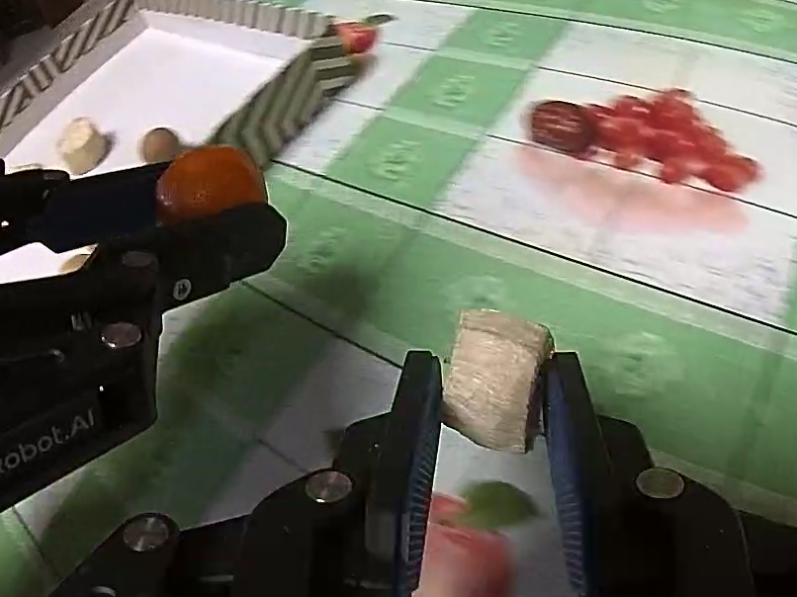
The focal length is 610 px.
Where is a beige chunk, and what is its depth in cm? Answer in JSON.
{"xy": [500, 352], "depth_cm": 10.9}
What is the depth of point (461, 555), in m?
0.145
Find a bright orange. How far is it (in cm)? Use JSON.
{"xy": [204, 182], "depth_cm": 14.5}
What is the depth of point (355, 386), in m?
0.187
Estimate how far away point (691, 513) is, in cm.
7.1
